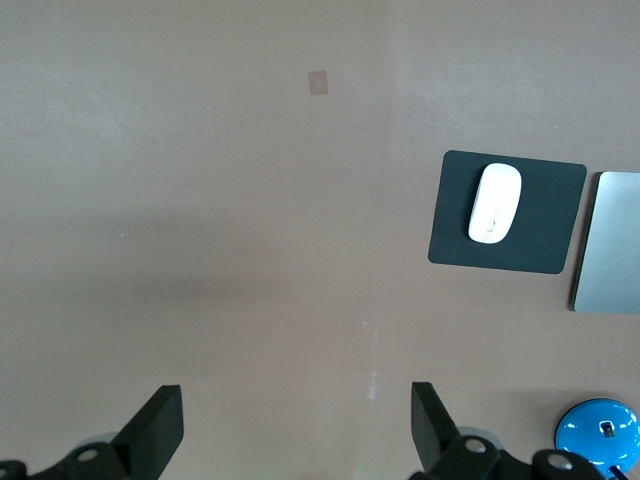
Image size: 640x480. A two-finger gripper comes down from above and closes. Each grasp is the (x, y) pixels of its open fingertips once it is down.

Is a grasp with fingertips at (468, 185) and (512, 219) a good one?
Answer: Yes

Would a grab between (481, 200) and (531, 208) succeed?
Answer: No

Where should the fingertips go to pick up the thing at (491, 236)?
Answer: [[461, 204], [518, 208]]

